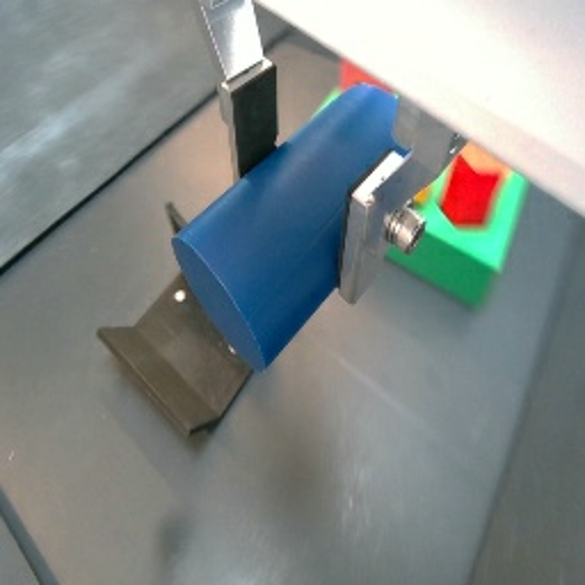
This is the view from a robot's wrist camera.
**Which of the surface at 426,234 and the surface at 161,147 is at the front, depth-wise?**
surface at 426,234

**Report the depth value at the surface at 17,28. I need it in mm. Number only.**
421

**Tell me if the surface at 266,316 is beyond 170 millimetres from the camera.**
no

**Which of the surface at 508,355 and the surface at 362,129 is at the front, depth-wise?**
surface at 362,129

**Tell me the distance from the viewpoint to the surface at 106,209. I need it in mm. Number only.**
442

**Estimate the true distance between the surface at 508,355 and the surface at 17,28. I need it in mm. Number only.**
604

